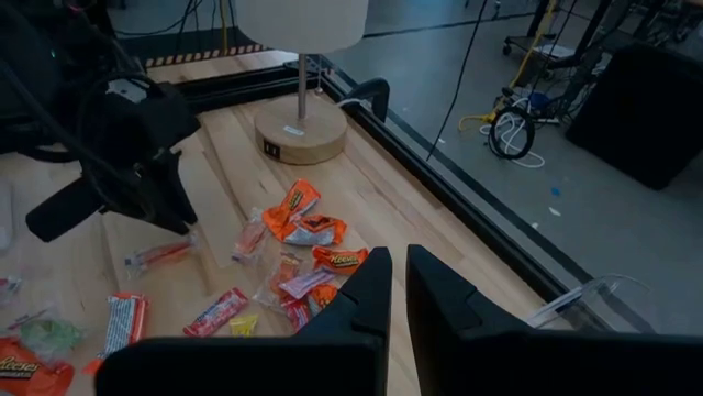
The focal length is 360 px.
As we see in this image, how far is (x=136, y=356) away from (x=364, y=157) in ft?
1.694

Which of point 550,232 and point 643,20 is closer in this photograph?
point 550,232

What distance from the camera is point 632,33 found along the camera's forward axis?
7.326ft

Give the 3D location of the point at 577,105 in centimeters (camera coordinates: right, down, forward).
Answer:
(152.6, -64.5, 242.7)

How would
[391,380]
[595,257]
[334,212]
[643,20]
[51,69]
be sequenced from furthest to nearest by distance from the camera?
[643,20]
[595,257]
[334,212]
[391,380]
[51,69]

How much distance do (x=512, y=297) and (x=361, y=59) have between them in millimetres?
2692

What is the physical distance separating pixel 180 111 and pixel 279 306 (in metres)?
0.209

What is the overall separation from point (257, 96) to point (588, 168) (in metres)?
2.080

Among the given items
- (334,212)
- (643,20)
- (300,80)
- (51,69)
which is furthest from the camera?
(643,20)

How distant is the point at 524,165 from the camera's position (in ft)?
6.574

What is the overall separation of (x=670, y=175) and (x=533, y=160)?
675 mm

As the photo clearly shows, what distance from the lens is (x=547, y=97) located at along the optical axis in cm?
244.3

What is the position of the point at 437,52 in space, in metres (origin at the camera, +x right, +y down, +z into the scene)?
(0.713, -1.263, 3.059)

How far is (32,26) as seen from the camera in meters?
0.243

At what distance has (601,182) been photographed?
6.439 feet

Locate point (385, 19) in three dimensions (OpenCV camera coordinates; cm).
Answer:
(29.5, -175.7, 347.2)

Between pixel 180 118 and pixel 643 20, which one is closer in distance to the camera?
pixel 180 118

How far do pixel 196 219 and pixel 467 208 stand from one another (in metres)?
0.329

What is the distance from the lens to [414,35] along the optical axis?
328.5 cm

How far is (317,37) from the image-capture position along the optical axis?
0.393m

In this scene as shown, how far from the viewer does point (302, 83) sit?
498mm

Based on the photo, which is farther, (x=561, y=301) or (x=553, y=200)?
(x=553, y=200)

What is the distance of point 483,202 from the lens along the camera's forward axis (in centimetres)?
175.4
